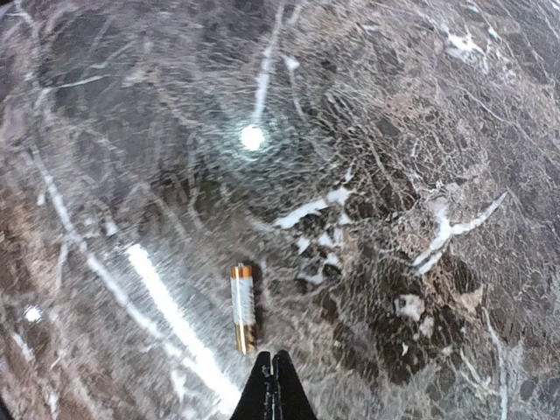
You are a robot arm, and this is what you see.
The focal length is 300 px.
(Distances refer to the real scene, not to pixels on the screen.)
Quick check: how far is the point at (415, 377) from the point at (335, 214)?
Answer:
0.097 meters
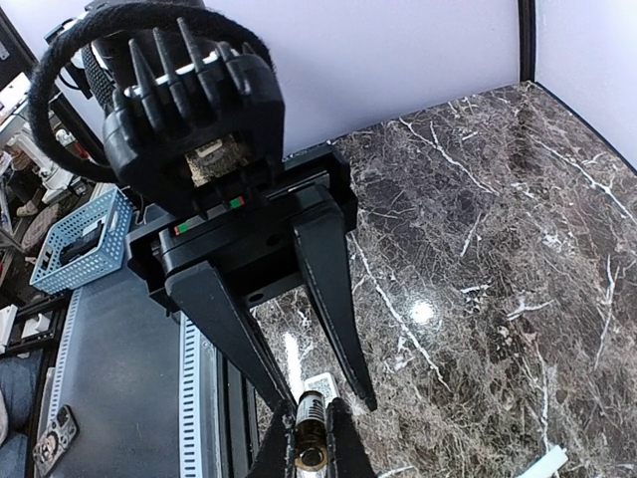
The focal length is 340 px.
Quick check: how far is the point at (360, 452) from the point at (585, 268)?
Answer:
0.468 meters
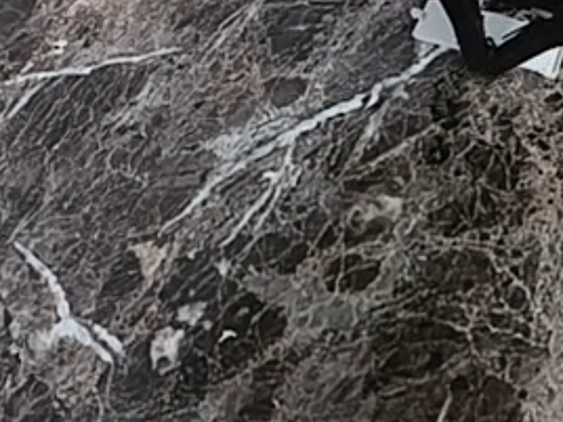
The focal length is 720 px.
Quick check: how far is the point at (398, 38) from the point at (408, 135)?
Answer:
0.048 meters
